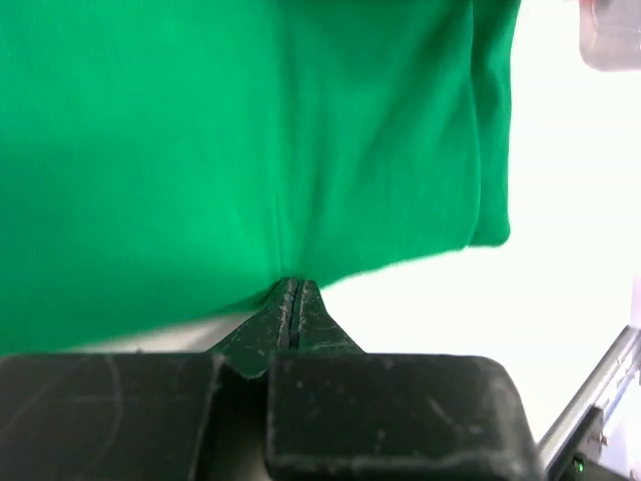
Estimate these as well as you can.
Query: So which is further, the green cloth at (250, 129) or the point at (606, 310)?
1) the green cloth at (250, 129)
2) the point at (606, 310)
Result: 2
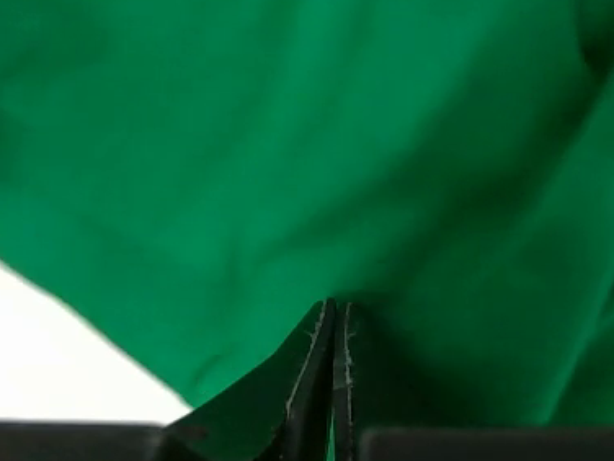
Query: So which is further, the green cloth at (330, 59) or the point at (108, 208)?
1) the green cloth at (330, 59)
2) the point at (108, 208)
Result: 2
